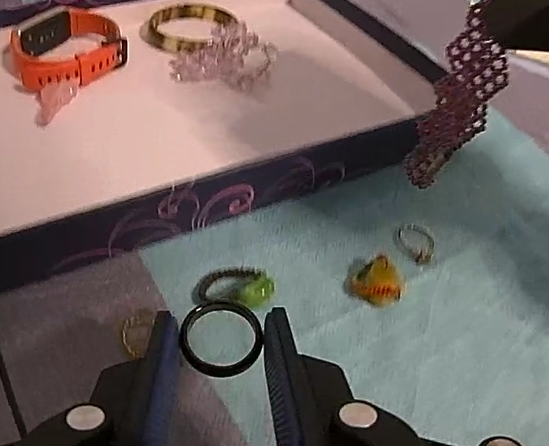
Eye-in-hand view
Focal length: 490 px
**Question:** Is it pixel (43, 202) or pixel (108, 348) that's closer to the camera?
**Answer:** Pixel (108, 348).

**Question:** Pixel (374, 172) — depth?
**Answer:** ~23.5 cm.

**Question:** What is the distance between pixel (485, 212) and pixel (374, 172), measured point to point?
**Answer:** ~6.2 cm.

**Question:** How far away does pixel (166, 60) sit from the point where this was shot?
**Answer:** ~27.2 cm.

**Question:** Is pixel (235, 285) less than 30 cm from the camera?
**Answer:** Yes.

